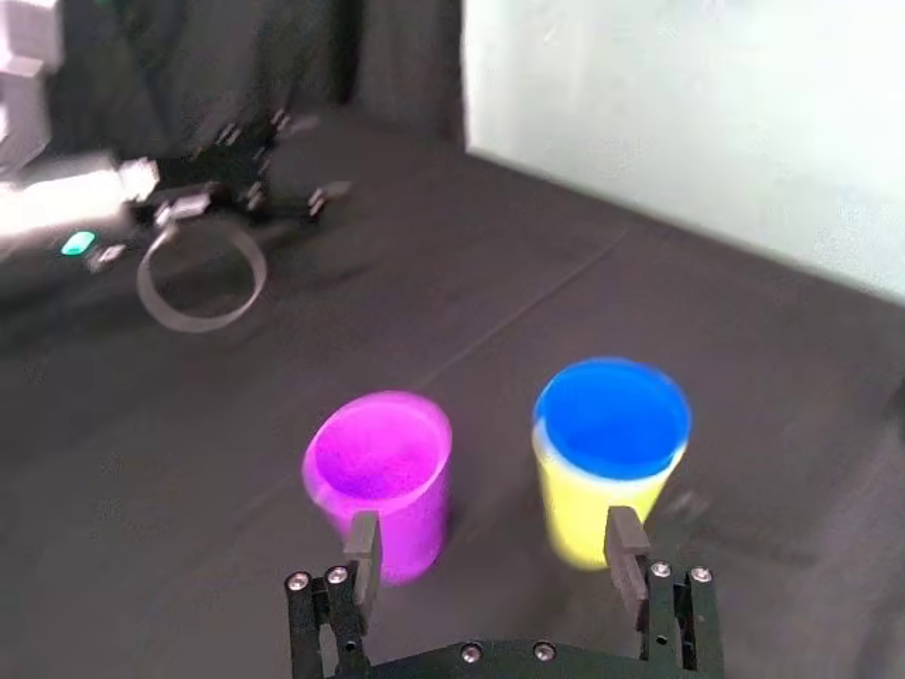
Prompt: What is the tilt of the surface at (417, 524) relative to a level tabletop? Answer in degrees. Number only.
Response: 82

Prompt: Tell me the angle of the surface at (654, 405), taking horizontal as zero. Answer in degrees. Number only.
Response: 77

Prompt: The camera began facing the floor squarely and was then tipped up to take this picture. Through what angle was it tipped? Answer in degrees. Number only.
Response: 49

